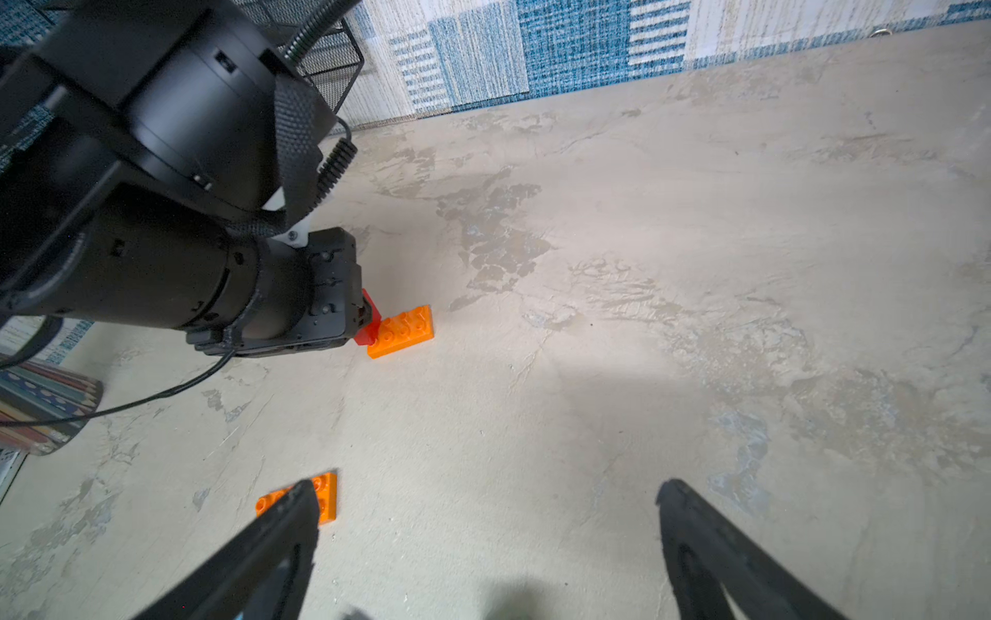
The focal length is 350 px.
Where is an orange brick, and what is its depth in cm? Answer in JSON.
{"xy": [404, 330], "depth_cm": 32.8}
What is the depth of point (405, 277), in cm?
38.4
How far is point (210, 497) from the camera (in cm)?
30.3
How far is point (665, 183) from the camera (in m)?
0.355
